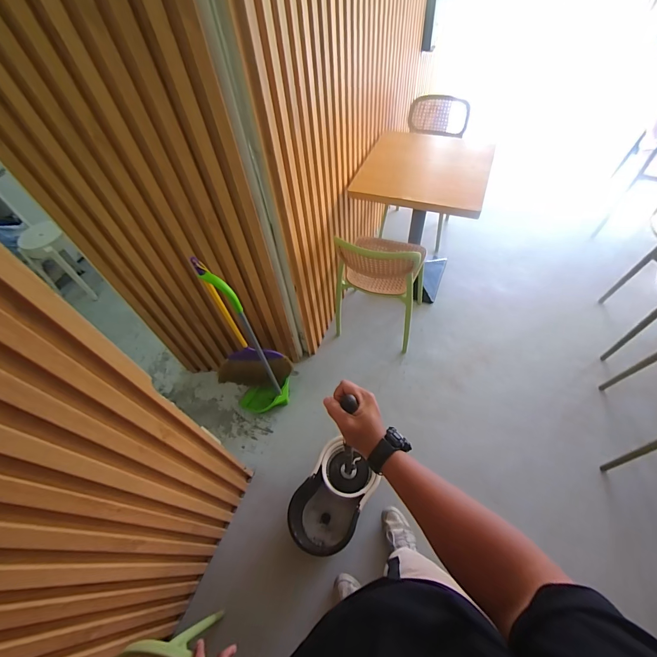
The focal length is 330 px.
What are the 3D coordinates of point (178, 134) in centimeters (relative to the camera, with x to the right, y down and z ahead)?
(-38.8, -50.2, 85.7)

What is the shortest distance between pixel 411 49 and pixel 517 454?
2142 millimetres

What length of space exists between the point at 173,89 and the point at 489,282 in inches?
71.99

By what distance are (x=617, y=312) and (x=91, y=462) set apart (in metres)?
2.338

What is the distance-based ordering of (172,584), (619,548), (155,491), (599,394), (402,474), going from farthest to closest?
(599,394)
(619,548)
(172,584)
(155,491)
(402,474)

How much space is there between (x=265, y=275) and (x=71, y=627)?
1.101 meters

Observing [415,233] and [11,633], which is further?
[415,233]

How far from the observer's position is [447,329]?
1.831 m

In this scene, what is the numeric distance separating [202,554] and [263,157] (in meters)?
1.398

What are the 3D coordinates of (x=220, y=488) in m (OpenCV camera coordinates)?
(-0.394, 0.580, 1.201)

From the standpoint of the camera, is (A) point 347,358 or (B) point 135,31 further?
(A) point 347,358

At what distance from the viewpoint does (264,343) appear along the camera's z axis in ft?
5.381

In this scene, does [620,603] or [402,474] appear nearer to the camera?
[402,474]

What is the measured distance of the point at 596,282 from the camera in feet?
6.201

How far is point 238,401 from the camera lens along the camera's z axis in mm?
1675

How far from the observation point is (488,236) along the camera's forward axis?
2.374m

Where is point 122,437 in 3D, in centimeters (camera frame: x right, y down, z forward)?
(-44.5, 23.5, 71.3)

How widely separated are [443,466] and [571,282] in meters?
1.301

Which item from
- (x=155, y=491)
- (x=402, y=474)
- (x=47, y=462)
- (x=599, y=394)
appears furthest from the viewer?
(x=599, y=394)

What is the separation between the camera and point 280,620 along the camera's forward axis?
117.7cm

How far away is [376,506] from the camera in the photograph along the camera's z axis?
4.514ft

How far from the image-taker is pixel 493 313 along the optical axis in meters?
1.840

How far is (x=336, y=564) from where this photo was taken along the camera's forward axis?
1.245 metres
